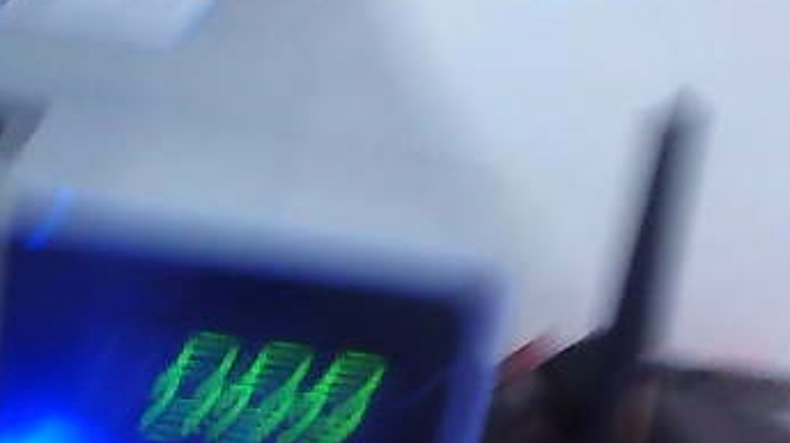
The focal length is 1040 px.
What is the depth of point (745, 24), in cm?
59.0
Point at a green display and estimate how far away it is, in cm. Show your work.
Location: (235, 402)
Endpoints: (155, 384), (362, 413)
Span in the image = sqrt((362 - 155)^2 + (413 - 384)^2) = 209 px
Real span ≈ 3.2 cm
Distance from the camera = focal length * real span / span in the image = 1040 * 3.2 / 209 = 15.9 cm
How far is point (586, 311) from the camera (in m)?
0.653
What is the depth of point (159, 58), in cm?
21.4
